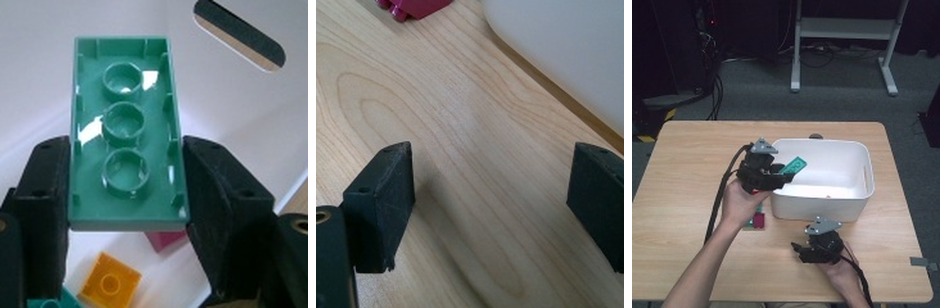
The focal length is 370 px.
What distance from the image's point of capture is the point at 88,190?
103 millimetres

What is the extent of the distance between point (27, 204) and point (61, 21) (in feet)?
0.700

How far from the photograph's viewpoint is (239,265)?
81 mm

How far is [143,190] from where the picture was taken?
10.0 centimetres

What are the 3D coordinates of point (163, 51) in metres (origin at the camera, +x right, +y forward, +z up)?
(0.003, 0.149, 0.041)

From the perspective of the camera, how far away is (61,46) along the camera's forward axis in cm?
27.2

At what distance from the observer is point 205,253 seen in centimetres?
9.0

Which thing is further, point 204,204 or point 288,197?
point 288,197

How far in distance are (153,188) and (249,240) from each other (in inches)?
1.30

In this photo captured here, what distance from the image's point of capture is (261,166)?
12.69 inches

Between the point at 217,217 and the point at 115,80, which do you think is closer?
the point at 217,217

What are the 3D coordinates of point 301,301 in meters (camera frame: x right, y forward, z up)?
(0.023, 0.063, -0.023)

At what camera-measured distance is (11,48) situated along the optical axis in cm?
22.9

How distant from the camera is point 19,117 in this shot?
28.7 centimetres

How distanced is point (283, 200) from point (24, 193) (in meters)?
0.116

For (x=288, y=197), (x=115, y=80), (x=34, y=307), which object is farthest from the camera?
(x=34, y=307)

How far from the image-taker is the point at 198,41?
1.033 ft

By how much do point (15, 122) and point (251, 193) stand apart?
9.74 inches

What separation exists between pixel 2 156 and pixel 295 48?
0.761ft

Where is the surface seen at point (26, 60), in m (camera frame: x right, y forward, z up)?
(-0.091, 0.249, 0.067)

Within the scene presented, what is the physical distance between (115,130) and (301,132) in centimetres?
19.4

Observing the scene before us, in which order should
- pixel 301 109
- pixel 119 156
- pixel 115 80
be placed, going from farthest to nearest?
pixel 301 109 → pixel 115 80 → pixel 119 156

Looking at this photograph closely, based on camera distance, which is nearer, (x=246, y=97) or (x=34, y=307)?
(x=34, y=307)
